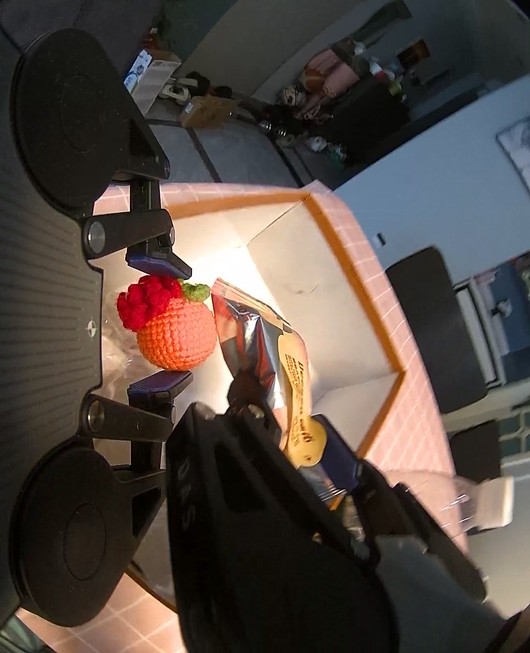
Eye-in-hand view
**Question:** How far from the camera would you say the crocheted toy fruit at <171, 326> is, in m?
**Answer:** roughly 0.13 m

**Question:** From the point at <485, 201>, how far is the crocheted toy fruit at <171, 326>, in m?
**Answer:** roughly 1.91 m

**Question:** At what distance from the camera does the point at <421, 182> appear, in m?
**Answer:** roughly 1.50 m

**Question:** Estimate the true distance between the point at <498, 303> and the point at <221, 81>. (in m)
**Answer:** roughly 2.69 m

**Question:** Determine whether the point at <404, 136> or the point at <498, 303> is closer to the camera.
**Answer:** the point at <498, 303>

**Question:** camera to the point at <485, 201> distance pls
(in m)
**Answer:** roughly 1.27 m

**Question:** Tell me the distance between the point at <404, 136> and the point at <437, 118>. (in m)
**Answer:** roughly 0.53 m

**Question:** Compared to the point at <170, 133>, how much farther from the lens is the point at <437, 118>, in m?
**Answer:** roughly 1.11 m

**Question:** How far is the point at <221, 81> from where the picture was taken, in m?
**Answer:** roughly 1.69 m

